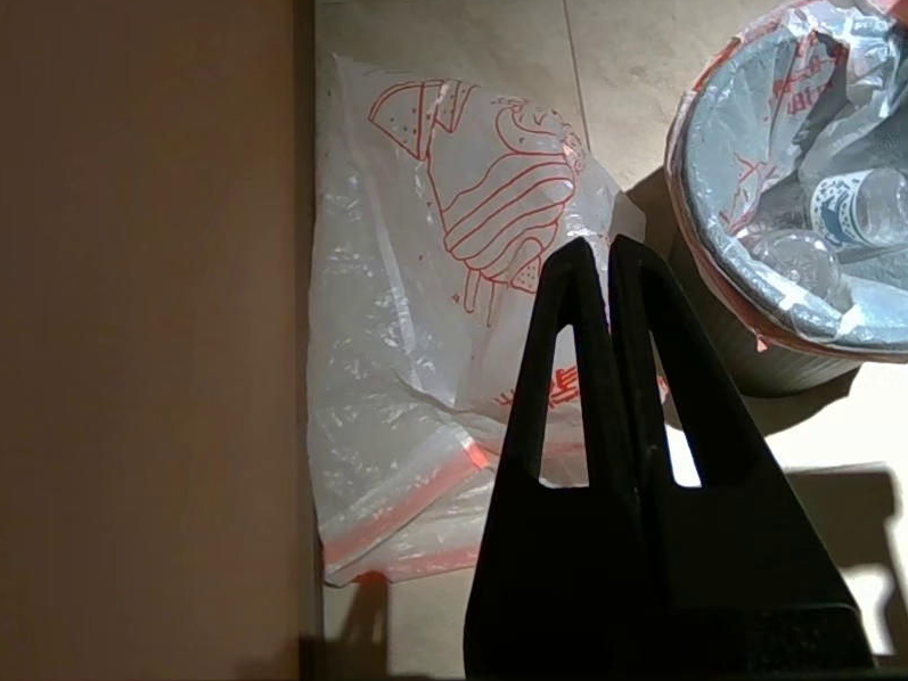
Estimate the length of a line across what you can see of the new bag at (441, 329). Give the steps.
Actual span ≈ 42.3 cm
Edge pixels: (400, 578), (482, 87)
Apparent span = √((482 − 400)² + (578 − 87)²) = 498 px
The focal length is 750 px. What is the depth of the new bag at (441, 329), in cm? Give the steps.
Distance from the camera = focal length × actual span / apparent span = 750 × 42.3 / 498 = 63.7 cm
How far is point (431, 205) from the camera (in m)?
0.66
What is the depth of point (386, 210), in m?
0.67
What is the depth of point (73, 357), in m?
0.27
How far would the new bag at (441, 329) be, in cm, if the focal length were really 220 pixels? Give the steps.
Distance from the camera = focal length × actual span / apparent span = 220 × 42.3 / 498 = 18.7 cm
